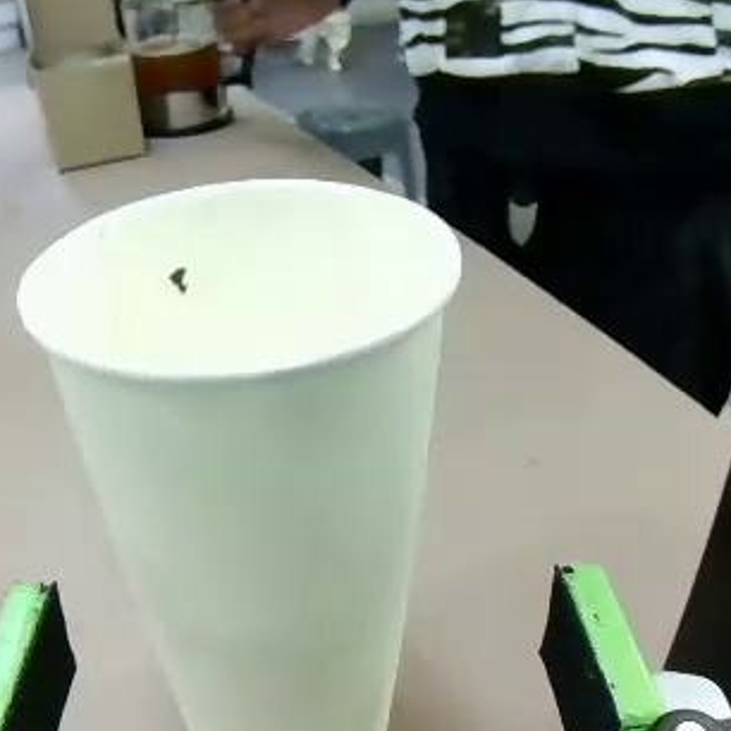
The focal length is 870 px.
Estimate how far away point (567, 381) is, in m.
0.401
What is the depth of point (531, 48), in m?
0.526
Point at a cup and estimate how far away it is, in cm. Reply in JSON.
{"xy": [259, 474], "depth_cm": 15.2}
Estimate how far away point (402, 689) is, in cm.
26.8
